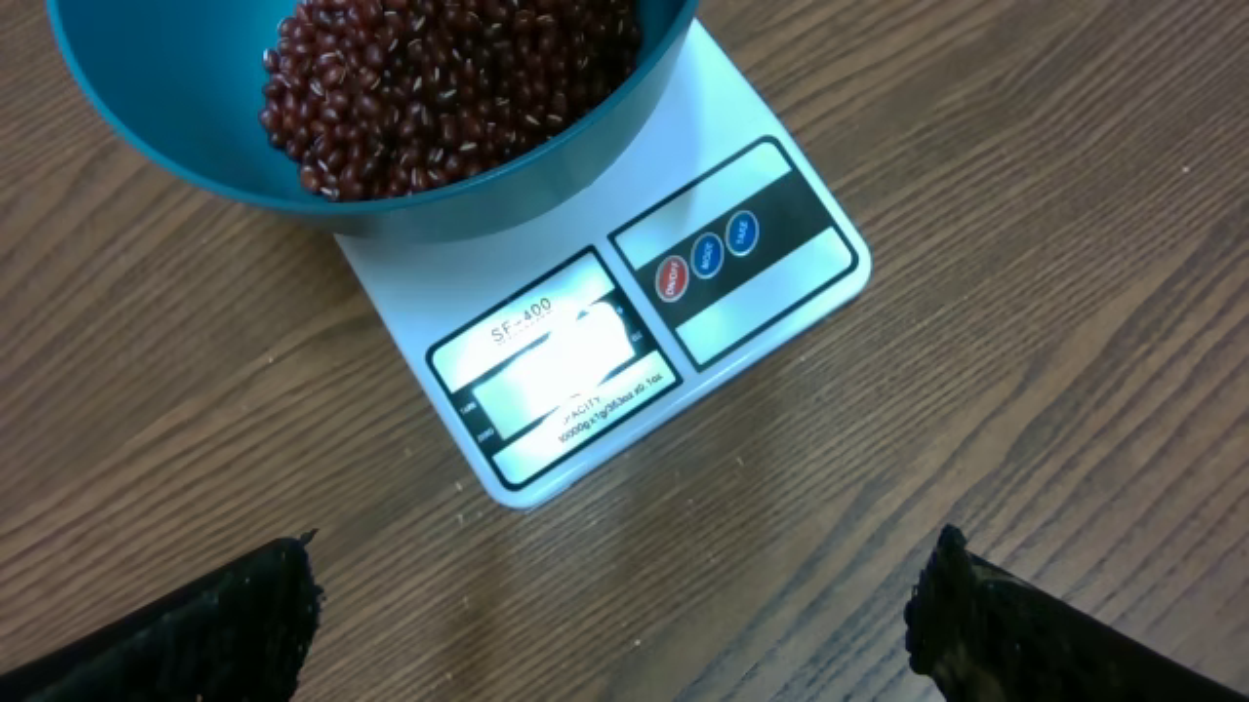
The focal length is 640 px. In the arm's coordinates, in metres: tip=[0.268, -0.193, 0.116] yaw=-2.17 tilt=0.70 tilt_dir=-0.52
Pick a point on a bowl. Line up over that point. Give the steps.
Bowl: pixel (162, 57)
Going straight down, the gripper lands at: (647, 538)
Offset right in the picture ≈ -0.133 m
Offset up in the picture ≈ 0.129 m
Picture right, in the arm's axes = (cos(yaw), sin(yaw)) = (cos(-2.17), sin(-2.17)) = (-0.564, -0.826)
Picture up, in the arm's axes = (-sin(yaw), cos(yaw)) = (0.826, -0.564)
Move = offset right × picture right + offset up × picture up = -0.133 × (-0.564, -0.826) + 0.129 × (0.826, -0.564) = (0.182, 0.037) m
New position = tip + move = (0.268, -0.193) + (0.182, 0.037) = (0.450, -0.156) m
Length of the move = √(0.182² + 0.037²) = 0.186 m
Already lined up (within 0.02 m)? 0.186 ≥ 0.02, so no
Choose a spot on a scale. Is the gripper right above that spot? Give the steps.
Scale: pixel (574, 322)
Going straight down, the gripper lands at: (647, 538)
Offset right in the picture ≈ -0.024 m
Offset up in the picture ≈ 0.070 m
Picture right, in the arm's axes = (cos(yaw), sin(yaw)) = (cos(-2.17), sin(-2.17)) = (-0.564, -0.826)
Picture up, in the arm's axes = (-sin(yaw), cos(yaw)) = (0.826, -0.564)
Move = offset right × picture right + offset up × picture up = -0.024 × (-0.564, -0.826) + 0.070 × (0.826, -0.564) = (0.071, -0.020) m
New position = tip + move = (0.268, -0.193) + (0.071, -0.020) = (0.339, -0.213) m
Length of the move = √(0.071² + (-0.020)²) = 0.074 m
Lined up (within 0.02 m)? 0.074 ≥ 0.02, so no
